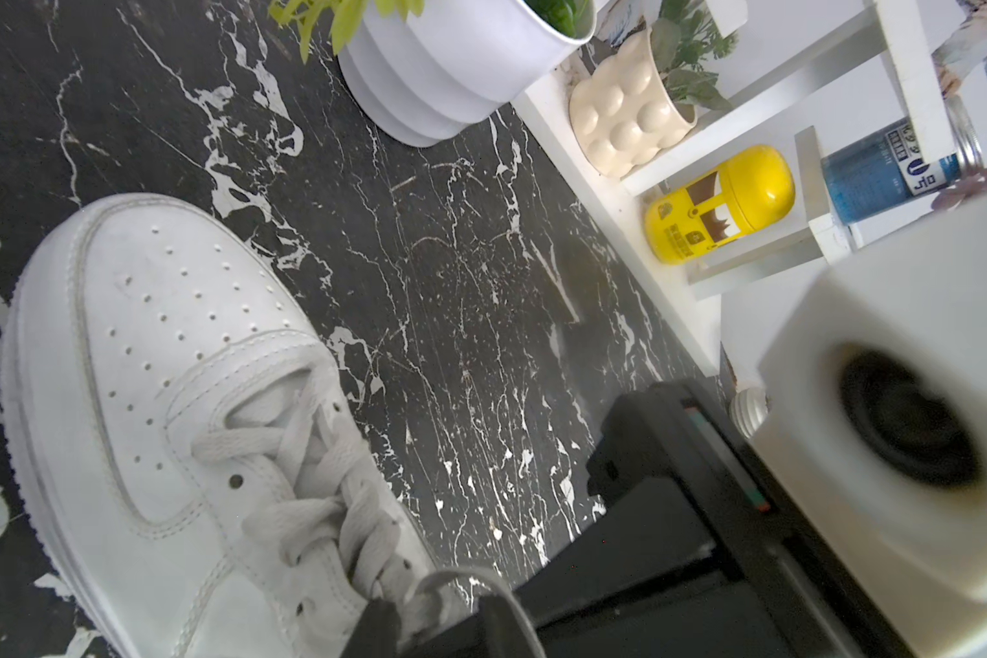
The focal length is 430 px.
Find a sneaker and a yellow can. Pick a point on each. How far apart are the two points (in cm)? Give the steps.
Sneaker: at (223, 525), depth ≈ 12.1 cm
Yellow can: at (741, 197), depth ≈ 40.7 cm
Offset in the image plane ≈ 39.6 cm
Depth offset = 40.7 - 12.1 = 28.6 cm
Straight-line distance = √(offset in the image plane² + depth offset²) = √(39.6² + 28.6²) = 48.8 cm
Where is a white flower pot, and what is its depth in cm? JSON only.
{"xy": [629, 121], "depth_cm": 38.9}
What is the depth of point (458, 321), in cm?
28.8
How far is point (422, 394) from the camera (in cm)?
25.7
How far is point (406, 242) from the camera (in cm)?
27.4
